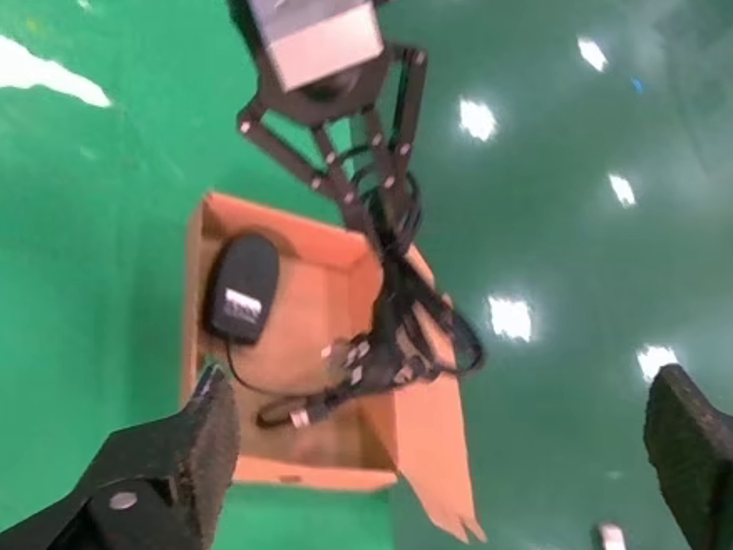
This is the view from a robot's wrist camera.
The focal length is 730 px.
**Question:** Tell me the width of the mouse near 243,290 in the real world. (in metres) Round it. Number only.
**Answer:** 0.06

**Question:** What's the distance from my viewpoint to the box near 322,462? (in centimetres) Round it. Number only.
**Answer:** 67

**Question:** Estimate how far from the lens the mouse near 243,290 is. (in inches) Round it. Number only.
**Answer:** 25

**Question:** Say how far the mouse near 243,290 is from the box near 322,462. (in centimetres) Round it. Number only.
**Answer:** 17

